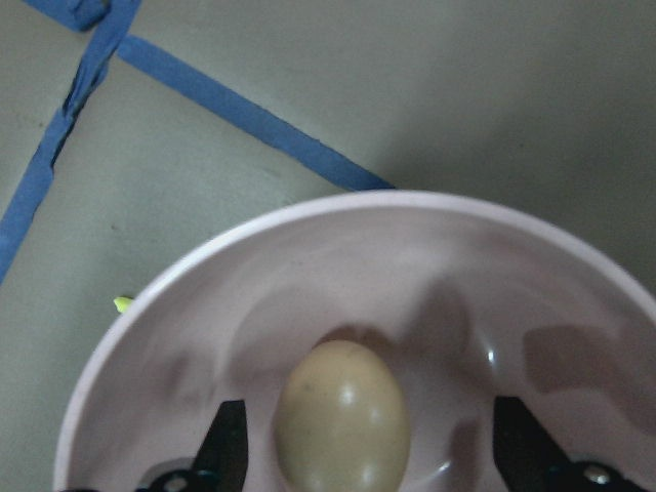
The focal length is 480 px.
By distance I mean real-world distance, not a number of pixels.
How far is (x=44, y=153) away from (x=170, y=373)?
9.3 cm

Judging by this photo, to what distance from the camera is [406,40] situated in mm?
159

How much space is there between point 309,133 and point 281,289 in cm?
5.4

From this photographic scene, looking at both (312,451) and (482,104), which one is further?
(482,104)

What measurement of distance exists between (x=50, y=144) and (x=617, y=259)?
0.20 meters

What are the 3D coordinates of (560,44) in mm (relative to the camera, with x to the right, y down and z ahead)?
(77, -68, 159)

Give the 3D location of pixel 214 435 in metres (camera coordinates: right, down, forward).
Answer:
(-0.031, 0.050, 0.127)

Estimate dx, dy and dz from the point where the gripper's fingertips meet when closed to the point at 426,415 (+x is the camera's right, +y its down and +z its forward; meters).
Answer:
(0.021, 0.002, 0.007)

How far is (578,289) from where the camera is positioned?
10.9 cm

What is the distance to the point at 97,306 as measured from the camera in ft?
0.57

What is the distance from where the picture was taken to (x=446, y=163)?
0.539 ft

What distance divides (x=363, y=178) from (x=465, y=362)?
72 mm

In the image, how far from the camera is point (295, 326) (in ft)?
0.53

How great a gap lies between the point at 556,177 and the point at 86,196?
0.539 ft

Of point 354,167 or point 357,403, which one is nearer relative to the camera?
point 357,403

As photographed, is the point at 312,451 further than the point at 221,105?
No

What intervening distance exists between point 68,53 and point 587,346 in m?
0.18

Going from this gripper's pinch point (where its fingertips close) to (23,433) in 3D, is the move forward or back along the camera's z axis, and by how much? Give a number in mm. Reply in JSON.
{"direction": "forward", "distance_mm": 19}

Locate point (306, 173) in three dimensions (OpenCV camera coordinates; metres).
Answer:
(-0.008, -0.026, 0.165)

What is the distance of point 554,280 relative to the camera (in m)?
0.11

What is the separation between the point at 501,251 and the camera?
11.6cm

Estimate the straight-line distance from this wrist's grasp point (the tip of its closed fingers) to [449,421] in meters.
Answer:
0.03

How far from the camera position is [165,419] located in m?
0.14

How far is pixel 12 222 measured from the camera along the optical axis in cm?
16.9

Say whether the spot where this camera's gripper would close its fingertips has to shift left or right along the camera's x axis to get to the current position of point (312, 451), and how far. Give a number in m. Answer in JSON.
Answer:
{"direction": "left", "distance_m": 0.018}
